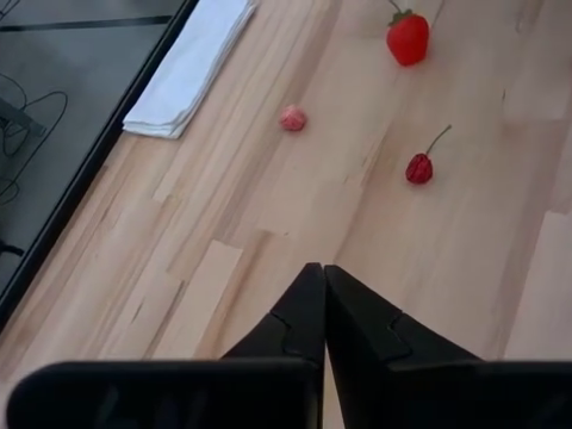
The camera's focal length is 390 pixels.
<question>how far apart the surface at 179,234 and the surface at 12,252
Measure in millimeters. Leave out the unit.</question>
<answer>2205</answer>
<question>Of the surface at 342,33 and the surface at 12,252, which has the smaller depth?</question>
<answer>surface at 342,33</answer>
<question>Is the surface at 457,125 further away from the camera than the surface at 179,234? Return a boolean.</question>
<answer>False</answer>
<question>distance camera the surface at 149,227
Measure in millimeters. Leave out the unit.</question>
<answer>454</answer>
